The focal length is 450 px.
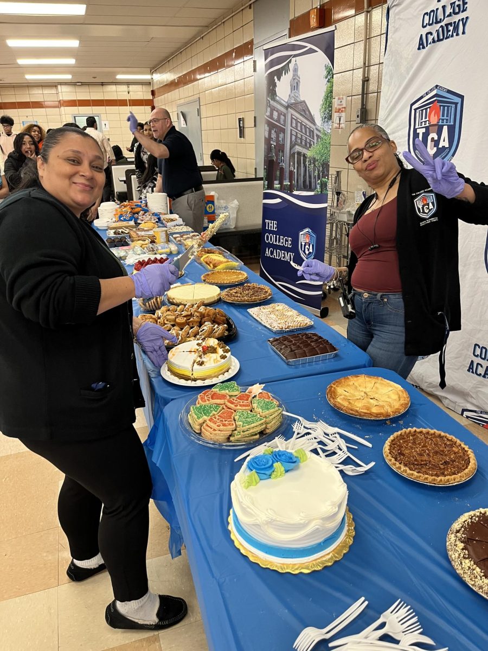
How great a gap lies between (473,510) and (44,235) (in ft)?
3.92

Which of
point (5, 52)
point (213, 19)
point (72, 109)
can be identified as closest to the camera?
point (213, 19)

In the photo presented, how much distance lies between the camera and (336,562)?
91 cm

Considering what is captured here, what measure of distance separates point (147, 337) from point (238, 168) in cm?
628

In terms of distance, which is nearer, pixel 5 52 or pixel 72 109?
pixel 5 52

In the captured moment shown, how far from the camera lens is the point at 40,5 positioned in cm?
555

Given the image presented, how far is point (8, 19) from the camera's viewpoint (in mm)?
6133

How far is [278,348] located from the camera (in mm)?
1804

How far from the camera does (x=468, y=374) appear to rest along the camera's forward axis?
284cm

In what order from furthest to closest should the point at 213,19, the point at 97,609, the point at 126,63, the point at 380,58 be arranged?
the point at 126,63 → the point at 213,19 → the point at 380,58 → the point at 97,609

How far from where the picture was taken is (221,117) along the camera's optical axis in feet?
25.0

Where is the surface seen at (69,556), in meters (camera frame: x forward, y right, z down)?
(1.94, -0.76, 1.00)

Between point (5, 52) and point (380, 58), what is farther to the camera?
point (5, 52)

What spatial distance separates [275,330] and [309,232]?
2324mm

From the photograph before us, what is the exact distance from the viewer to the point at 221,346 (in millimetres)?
1727

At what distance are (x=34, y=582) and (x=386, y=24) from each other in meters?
3.81

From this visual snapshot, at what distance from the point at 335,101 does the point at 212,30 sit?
4145mm

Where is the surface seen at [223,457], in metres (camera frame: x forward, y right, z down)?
(1.22, -0.06, 0.36)

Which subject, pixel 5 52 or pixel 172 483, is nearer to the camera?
pixel 172 483

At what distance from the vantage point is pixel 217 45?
7.24 meters

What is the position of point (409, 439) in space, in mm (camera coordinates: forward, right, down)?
(1210, 447, 308)

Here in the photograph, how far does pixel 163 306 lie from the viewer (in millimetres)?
2361

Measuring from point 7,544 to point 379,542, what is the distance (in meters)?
1.77
